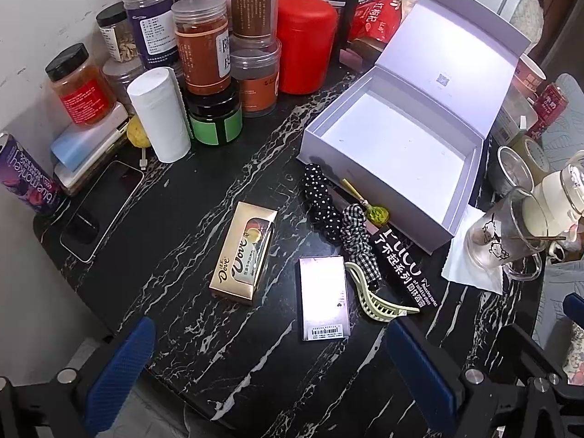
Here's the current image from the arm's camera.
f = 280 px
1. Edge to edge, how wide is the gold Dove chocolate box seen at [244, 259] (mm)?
45 mm
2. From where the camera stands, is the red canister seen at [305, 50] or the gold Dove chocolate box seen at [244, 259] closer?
the gold Dove chocolate box
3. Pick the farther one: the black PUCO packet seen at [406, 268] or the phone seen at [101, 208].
the phone
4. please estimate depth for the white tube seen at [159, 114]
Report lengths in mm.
284 mm
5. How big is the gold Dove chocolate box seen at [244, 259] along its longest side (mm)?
99 mm
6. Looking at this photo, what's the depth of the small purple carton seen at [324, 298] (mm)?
288 mm
